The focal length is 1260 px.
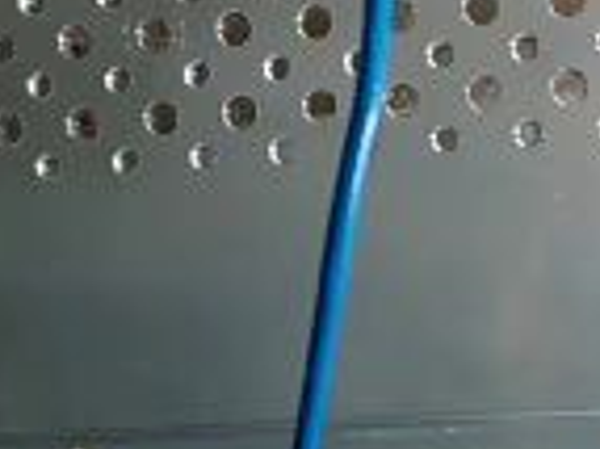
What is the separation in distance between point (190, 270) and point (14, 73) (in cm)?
6.6

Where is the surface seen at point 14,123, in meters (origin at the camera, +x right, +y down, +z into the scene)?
(-0.072, -0.025, 0.326)

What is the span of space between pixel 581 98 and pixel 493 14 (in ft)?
0.10

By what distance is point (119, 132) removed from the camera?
321 millimetres

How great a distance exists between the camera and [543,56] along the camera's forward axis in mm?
307

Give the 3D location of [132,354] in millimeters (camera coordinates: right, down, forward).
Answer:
(-43, 33, 322)

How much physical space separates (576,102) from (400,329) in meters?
0.07

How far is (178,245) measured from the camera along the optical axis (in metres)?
0.32

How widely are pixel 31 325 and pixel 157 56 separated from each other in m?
0.07

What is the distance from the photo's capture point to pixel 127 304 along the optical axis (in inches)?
12.67

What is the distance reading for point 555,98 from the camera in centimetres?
30.7

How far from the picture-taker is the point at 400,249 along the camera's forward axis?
1.026 ft

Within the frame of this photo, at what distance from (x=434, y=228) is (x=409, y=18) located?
2.00 inches

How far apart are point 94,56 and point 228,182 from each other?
45 millimetres

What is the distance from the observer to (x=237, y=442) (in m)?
0.32

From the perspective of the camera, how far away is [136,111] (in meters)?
0.32

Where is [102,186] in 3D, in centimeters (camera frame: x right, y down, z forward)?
(-5.0, -0.9, 32.2)

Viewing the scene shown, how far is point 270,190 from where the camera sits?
1.038ft
